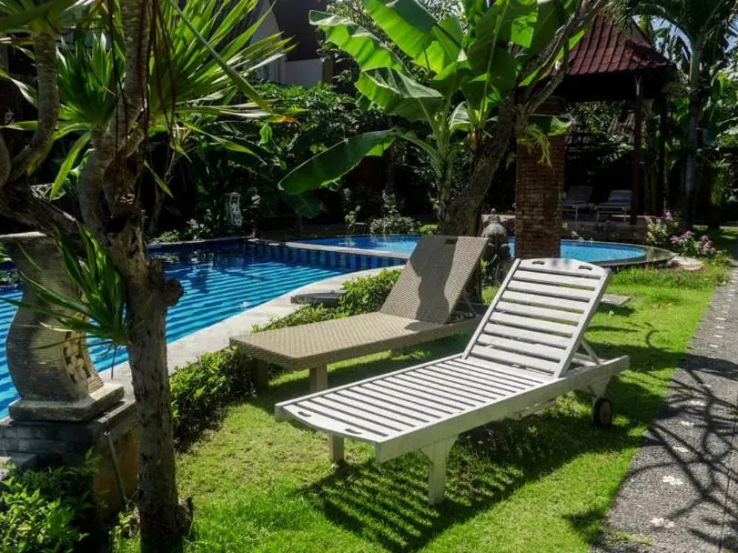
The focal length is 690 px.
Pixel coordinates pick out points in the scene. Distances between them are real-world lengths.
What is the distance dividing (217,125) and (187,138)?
12.6m

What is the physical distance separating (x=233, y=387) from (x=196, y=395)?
2.58ft

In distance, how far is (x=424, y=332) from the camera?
6.19m

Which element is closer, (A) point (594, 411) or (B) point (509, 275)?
(A) point (594, 411)

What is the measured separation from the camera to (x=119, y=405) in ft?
12.7

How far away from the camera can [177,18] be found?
9.79 ft

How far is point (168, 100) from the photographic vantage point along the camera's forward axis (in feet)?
9.81

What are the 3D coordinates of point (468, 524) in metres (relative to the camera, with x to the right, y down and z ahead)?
(0.53, 1.33, 3.69)

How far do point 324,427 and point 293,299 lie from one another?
4797mm

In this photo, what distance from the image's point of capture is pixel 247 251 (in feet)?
58.6

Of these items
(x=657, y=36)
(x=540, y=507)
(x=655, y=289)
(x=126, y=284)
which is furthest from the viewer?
(x=657, y=36)

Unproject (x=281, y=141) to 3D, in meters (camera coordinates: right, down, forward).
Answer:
(-2.46, -3.81, 19.36)

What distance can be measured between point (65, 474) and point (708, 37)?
54.5 feet

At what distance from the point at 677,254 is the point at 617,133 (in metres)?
12.2

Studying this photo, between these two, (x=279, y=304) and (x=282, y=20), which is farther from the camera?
(x=282, y=20)

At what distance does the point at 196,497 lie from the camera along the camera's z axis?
403cm

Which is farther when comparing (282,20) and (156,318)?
(282,20)

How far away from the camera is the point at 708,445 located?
4.64 meters

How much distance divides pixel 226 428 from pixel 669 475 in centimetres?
306

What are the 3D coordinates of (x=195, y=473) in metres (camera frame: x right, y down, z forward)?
(-1.10, 1.25, 4.35)

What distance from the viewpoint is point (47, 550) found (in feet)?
9.41

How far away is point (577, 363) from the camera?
17.8ft

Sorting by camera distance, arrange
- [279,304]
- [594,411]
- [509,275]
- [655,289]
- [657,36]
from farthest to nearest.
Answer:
[657,36]
[655,289]
[279,304]
[509,275]
[594,411]
